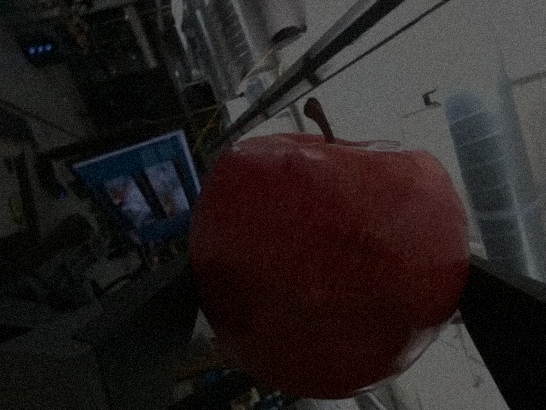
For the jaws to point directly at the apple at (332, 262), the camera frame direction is up.
